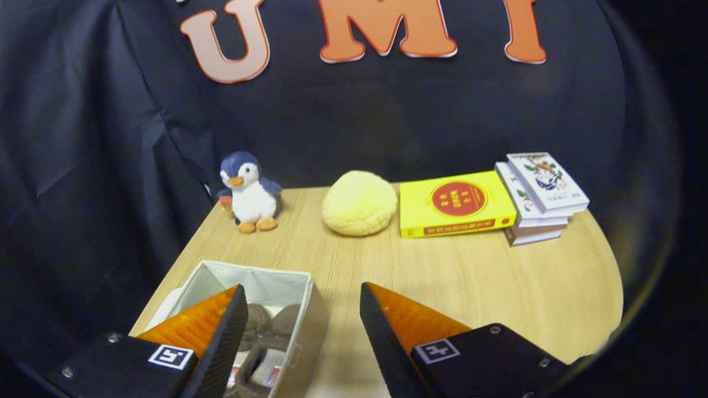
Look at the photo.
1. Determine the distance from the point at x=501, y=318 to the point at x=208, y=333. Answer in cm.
It's about 49.7 centimetres.
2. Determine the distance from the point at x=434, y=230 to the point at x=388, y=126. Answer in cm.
It's about 37.2 centimetres.
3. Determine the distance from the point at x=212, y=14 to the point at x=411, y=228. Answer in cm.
It's about 90.3 centimetres.
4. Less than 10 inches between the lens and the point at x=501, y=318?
No
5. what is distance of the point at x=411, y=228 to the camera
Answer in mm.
Its depth is about 569 millimetres.
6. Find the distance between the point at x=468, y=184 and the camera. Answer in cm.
63.3 centimetres from the camera.
